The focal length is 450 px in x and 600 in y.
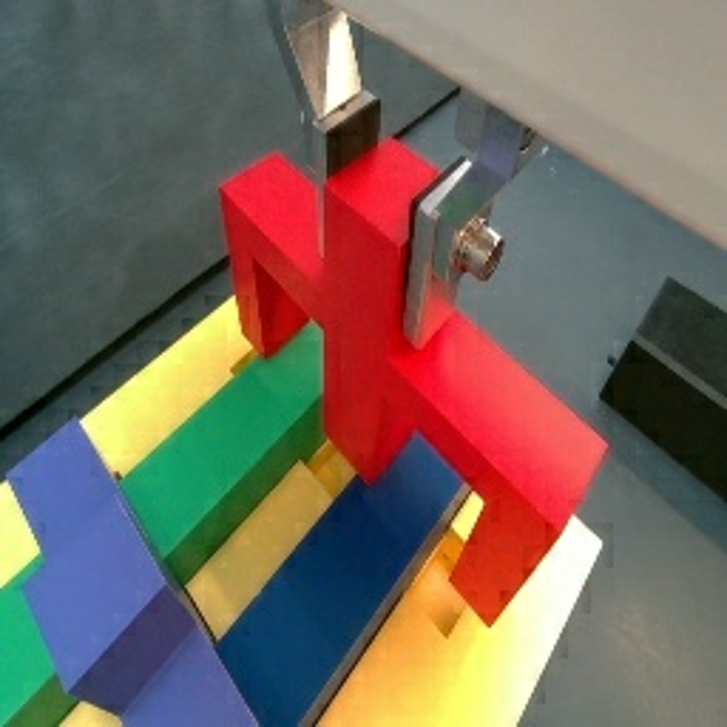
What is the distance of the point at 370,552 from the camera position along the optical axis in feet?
0.59

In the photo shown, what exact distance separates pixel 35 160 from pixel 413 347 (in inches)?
11.90

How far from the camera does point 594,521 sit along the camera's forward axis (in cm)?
27.6

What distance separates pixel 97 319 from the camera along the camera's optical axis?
0.32 metres

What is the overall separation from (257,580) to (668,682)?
22.0 cm

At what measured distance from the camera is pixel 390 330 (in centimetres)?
13.8

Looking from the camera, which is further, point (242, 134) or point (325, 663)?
point (242, 134)

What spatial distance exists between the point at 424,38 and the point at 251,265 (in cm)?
12.6

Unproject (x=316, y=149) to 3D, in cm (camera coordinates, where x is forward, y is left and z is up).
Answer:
(12.8, 1.1, 4.7)

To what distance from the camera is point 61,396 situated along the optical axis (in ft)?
1.03

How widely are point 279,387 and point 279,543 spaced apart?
5.6 cm

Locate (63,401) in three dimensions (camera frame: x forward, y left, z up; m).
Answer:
(0.312, 0.206, -0.019)

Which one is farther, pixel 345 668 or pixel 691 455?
pixel 691 455

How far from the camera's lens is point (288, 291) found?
176 mm

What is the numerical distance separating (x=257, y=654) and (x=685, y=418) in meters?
0.28

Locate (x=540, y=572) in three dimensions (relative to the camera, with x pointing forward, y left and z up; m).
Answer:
(0.206, -0.087, -0.072)

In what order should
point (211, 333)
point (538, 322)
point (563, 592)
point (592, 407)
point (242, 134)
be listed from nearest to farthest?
1. point (563, 592)
2. point (211, 333)
3. point (592, 407)
4. point (538, 322)
5. point (242, 134)

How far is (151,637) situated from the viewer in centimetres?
13.5

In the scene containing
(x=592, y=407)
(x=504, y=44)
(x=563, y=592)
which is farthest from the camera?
(x=592, y=407)

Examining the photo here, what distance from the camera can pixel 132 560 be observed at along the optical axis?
13.1cm

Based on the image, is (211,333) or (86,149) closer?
(211,333)

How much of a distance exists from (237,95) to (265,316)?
23.5cm

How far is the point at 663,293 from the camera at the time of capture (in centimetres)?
33.3
